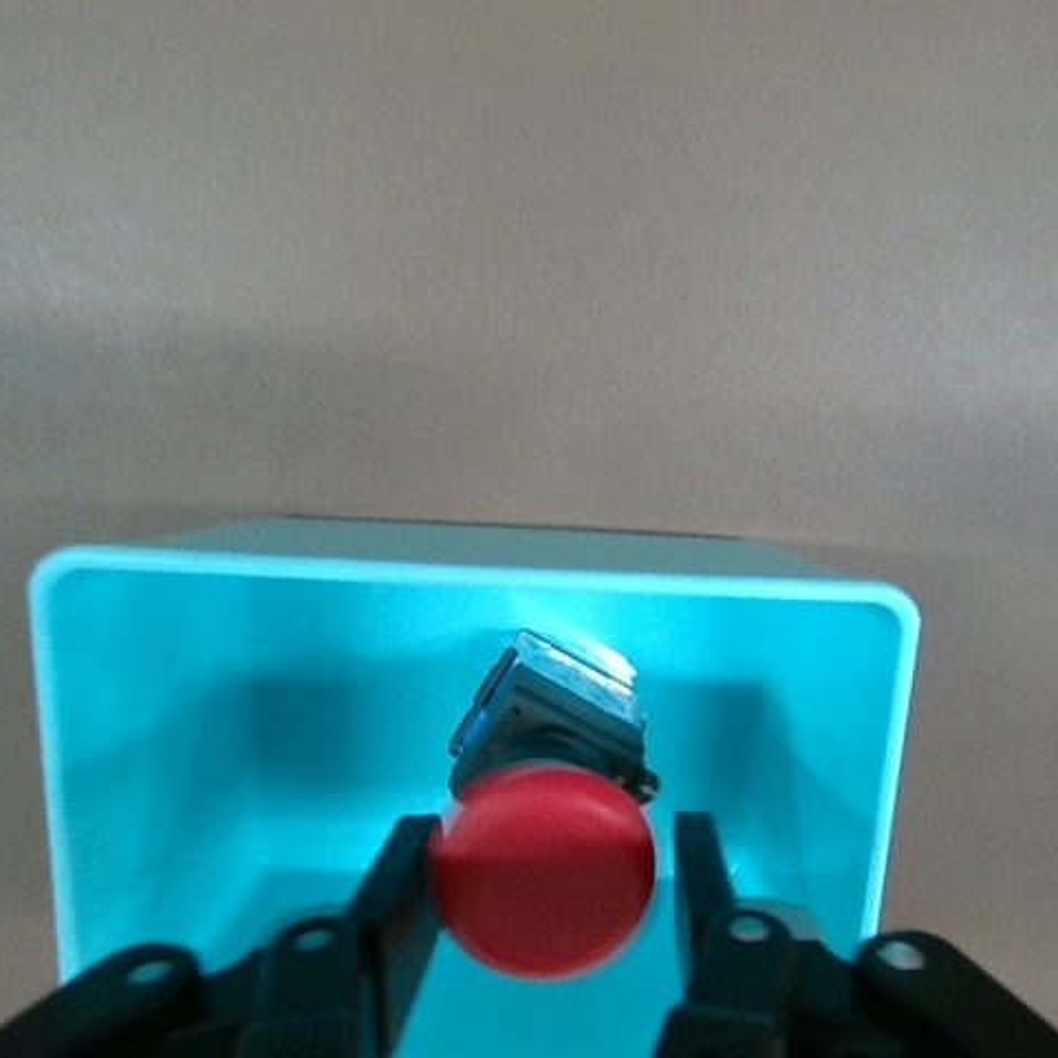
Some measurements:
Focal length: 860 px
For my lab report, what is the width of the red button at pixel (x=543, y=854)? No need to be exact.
roughly 4 centimeters
